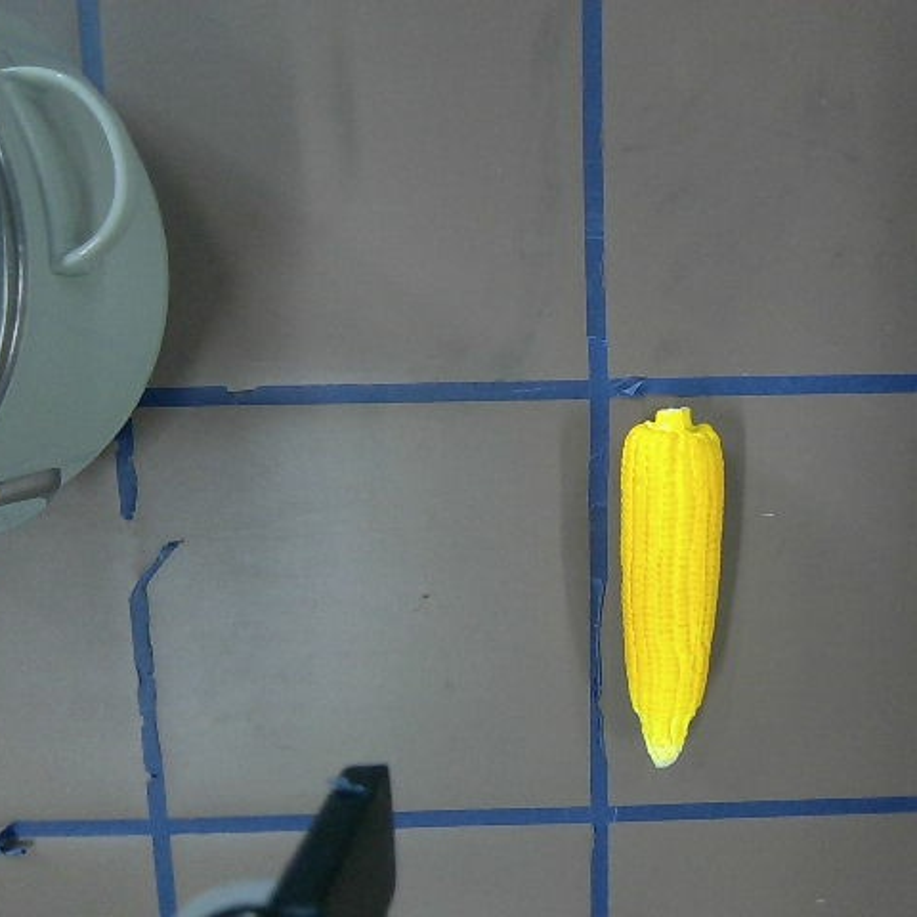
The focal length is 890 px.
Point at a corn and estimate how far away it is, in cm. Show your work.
Location: (673, 583)
Edge pixels: (672, 409), (672, 765)
Size in pixels = 765 - 409 = 356 px
Physical size ~ 19.0 cm
Distance from the camera = focal length * physical size / size in pixels = 890 * 19.0 / 356 = 47.5 cm
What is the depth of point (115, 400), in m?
0.404
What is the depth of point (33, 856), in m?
0.492
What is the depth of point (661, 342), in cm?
45.8
